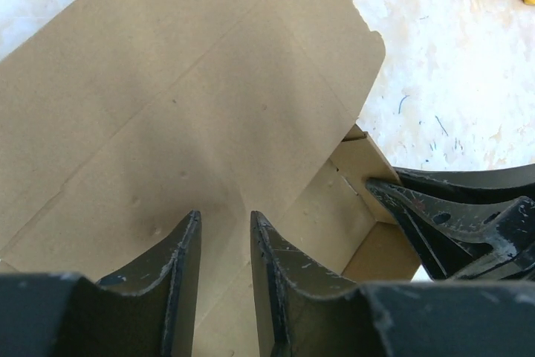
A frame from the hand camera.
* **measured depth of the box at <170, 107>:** 143 millimetres.
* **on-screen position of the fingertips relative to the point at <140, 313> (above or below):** Above.
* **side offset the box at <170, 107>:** Left: 24 millimetres.
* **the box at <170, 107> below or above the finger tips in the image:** Above.
